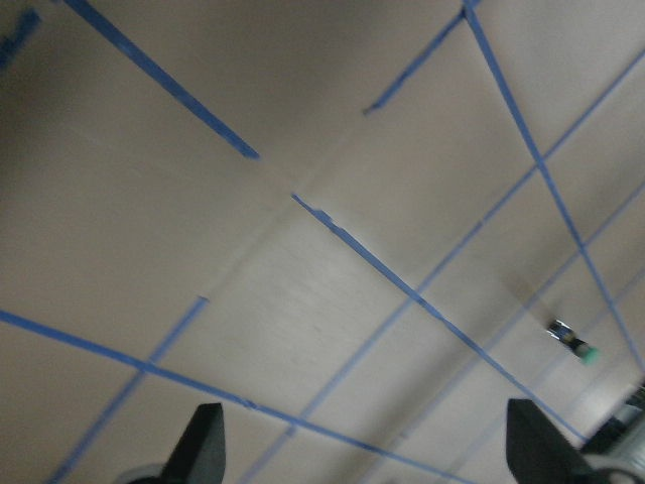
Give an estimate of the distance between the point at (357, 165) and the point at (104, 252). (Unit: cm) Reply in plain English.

I'd say 25.3 centimetres.

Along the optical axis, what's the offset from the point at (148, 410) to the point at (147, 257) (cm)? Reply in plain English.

Close to -10.1 centimetres.

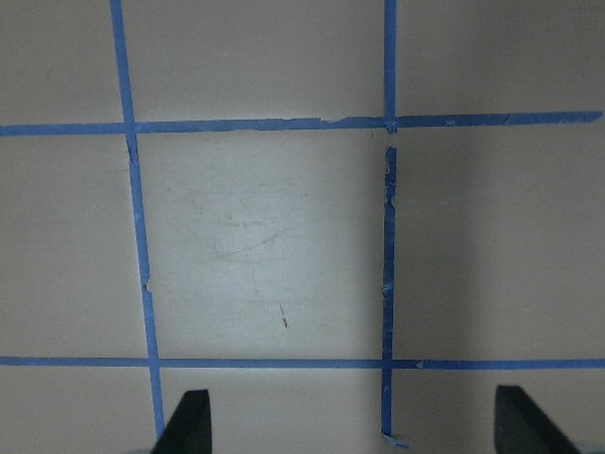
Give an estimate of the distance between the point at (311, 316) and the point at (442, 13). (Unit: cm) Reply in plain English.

I'd say 30.2 centimetres.

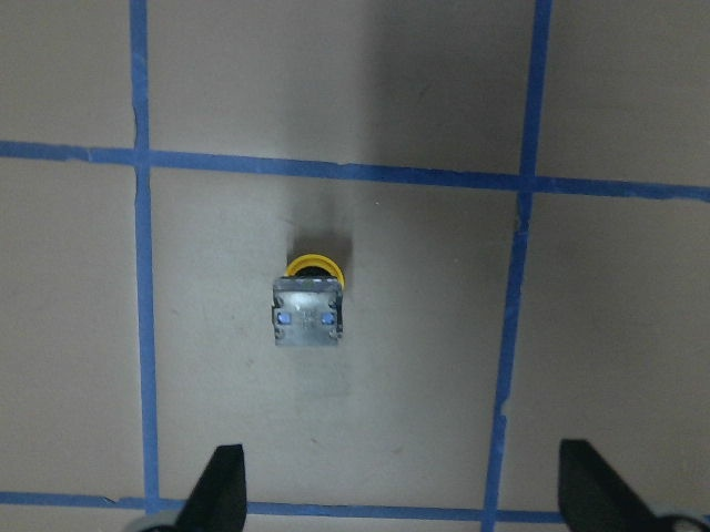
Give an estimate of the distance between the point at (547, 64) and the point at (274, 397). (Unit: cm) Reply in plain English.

I'd say 27.6 centimetres.

